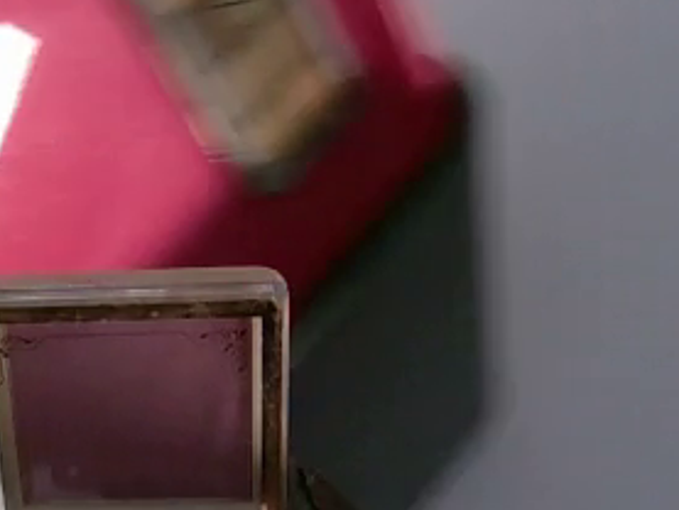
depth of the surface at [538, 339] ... 49.3 cm.
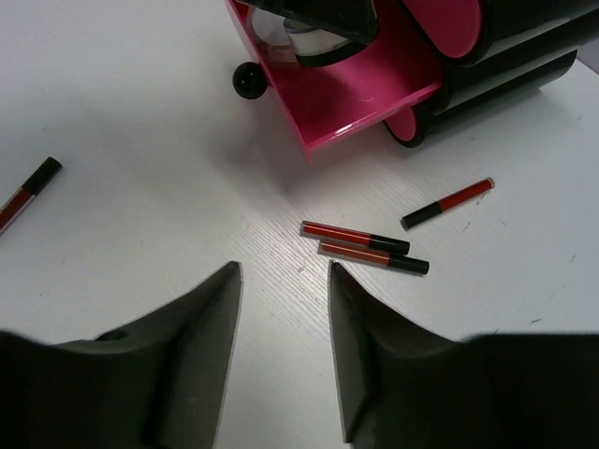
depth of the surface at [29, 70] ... 39.1 cm.
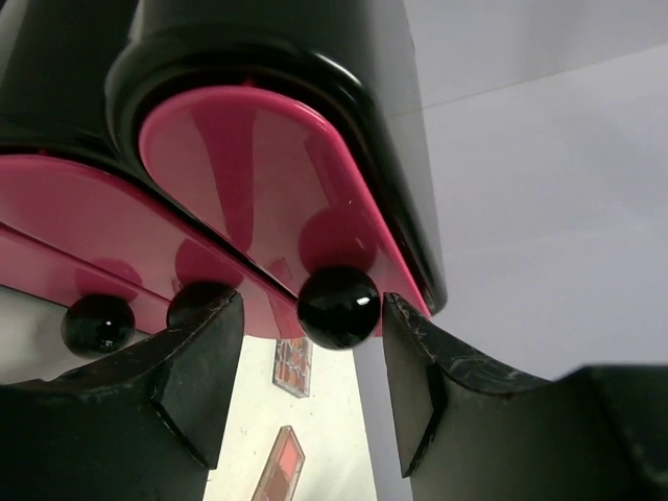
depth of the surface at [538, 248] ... 61.7 cm.
